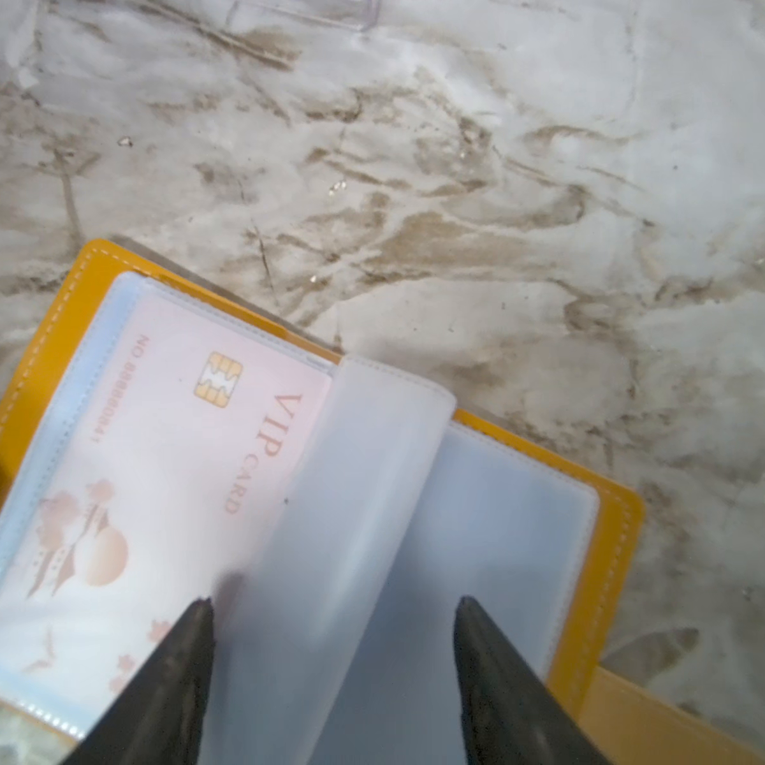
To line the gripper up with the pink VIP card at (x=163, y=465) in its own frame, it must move 0.024 m up.
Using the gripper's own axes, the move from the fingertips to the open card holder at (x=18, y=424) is 0.079 m left, 0.028 m up and 0.032 m forward.
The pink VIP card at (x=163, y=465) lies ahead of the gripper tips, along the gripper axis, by 0.021 m.
